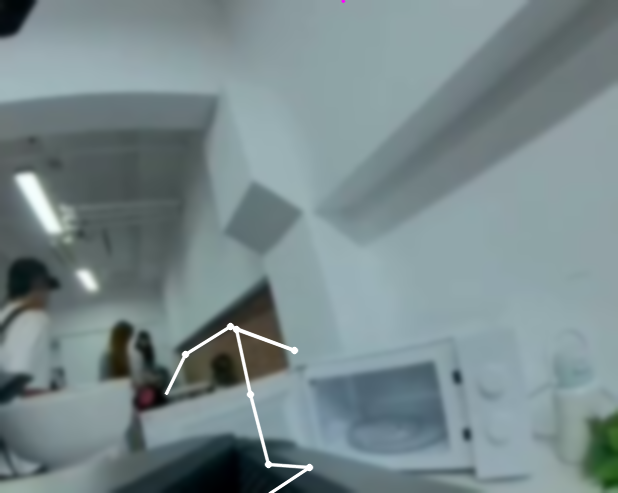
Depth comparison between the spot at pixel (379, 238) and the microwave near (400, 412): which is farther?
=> spot at pixel (379, 238)
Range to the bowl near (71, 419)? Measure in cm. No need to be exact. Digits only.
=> 11
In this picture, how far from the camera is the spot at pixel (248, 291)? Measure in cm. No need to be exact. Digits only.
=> 160
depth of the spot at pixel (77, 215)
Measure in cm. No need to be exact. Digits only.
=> 234
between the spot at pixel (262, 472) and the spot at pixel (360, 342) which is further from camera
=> spot at pixel (360, 342)
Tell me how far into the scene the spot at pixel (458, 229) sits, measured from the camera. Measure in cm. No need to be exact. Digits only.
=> 73
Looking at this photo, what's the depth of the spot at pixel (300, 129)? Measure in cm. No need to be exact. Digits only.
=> 98
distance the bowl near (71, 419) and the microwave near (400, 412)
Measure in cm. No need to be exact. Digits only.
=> 78
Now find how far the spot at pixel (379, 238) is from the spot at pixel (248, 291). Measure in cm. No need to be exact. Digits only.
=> 89
